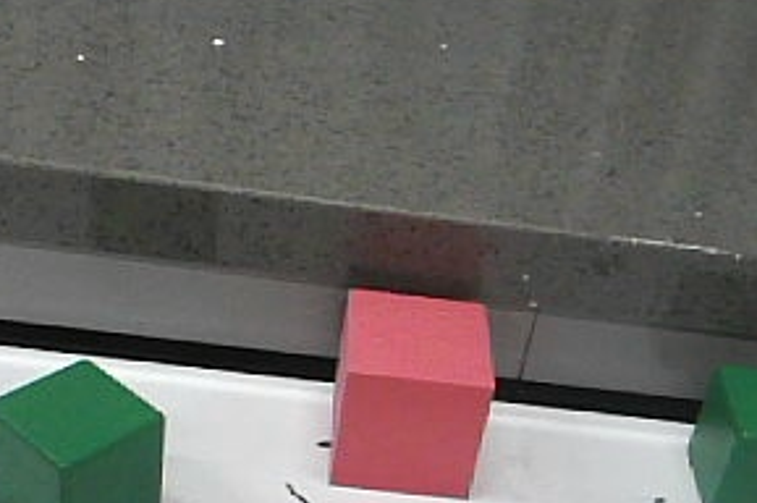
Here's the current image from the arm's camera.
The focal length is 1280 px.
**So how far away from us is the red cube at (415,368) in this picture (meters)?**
0.507

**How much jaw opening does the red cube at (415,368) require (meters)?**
0.062

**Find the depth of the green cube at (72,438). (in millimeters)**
464

